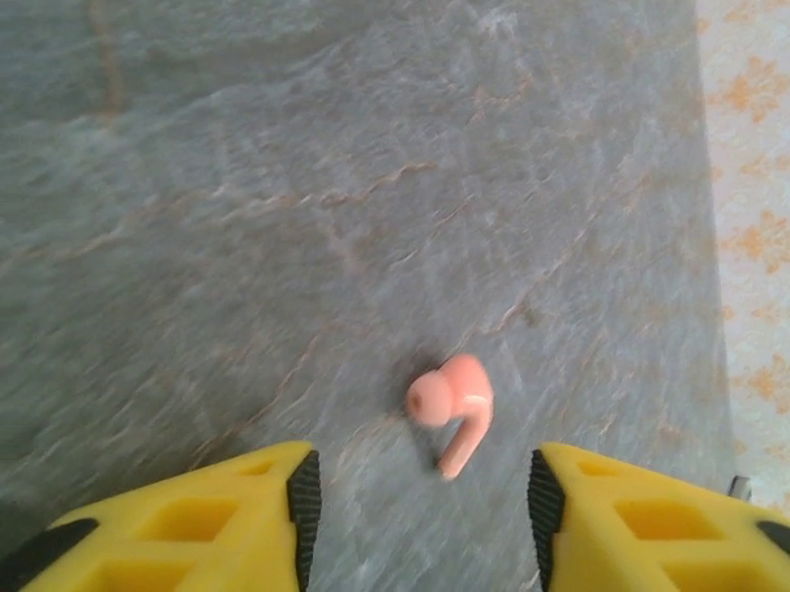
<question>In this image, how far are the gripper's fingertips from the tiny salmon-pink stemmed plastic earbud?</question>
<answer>3.4cm</answer>
